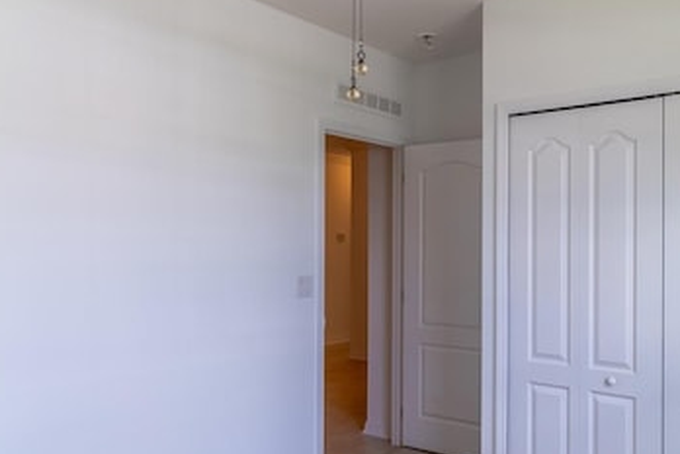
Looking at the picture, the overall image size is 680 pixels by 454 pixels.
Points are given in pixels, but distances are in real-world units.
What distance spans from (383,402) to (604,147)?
2.61 meters

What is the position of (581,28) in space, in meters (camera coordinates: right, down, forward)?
(1.18, -0.97, 2.73)

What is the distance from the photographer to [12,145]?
2.53m

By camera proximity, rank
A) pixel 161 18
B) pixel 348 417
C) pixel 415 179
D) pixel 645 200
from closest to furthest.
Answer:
pixel 645 200 → pixel 161 18 → pixel 415 179 → pixel 348 417

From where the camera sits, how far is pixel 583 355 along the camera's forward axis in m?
2.68

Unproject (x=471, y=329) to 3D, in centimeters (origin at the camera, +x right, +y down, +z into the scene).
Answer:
(89, 68, 381)

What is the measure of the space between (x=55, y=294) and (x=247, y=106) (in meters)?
1.31

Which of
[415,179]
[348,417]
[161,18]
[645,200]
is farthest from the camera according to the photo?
[348,417]

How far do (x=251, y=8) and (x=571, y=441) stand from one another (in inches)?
110

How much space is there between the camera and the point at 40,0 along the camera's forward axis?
2611 millimetres

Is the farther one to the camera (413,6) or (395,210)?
(395,210)

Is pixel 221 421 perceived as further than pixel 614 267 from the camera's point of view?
Yes

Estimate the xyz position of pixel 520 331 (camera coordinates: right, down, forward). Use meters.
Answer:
(0.94, 0.54, 2.91)

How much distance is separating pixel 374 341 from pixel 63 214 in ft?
8.17

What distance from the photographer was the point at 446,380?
394 centimetres

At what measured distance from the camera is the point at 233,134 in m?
3.23

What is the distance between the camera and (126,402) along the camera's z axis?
2.79 metres

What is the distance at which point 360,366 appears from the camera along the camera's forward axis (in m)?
7.16

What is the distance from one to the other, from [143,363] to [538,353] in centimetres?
187

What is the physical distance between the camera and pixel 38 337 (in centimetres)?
256

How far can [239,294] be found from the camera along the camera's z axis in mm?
3226

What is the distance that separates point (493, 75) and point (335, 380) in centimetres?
420

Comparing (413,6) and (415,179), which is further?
(415,179)
